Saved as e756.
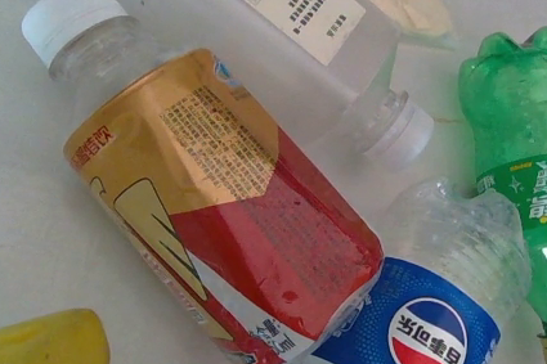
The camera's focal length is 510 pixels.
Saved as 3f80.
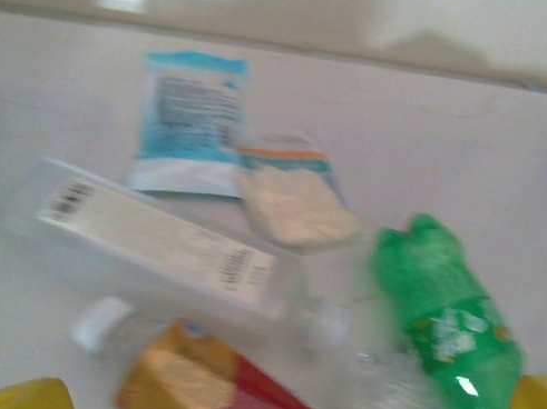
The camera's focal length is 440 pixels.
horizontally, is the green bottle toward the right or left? right
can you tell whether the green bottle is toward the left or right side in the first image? right
